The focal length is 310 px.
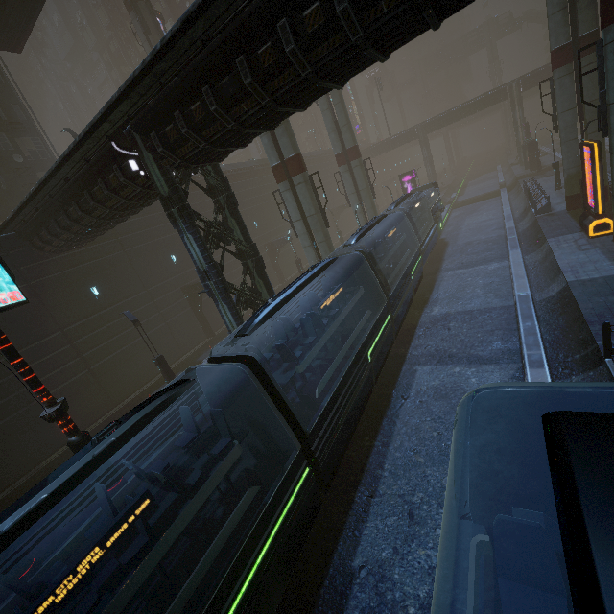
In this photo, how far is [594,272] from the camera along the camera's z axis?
13812 mm

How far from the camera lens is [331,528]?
891cm

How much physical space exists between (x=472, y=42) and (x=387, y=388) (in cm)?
10434

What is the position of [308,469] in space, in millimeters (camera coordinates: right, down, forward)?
(37, 4184, 7898)

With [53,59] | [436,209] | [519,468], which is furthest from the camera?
[53,59]

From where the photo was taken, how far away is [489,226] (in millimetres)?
29641

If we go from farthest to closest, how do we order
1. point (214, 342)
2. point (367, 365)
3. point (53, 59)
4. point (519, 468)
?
point (53, 59) → point (214, 342) → point (367, 365) → point (519, 468)

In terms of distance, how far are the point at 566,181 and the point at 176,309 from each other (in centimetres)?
3020

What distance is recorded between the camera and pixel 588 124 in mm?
17812

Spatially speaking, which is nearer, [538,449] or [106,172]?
[538,449]

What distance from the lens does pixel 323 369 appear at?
10.6 metres

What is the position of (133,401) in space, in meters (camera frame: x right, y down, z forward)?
(-11.36, 6.20, 20.14)

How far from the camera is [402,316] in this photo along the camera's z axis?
638 inches

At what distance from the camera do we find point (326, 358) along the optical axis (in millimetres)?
10898

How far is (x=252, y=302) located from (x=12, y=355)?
7792 millimetres

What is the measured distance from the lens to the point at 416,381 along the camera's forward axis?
13.3m

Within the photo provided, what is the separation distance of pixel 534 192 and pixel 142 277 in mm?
35077

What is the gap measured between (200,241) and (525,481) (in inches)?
450

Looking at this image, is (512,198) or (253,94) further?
(512,198)

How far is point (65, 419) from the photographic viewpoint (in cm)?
860

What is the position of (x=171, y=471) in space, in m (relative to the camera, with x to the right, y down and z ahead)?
(-3.08, 3.73, 6.96)

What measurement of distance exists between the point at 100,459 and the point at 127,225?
2170cm

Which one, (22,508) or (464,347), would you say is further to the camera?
(464,347)
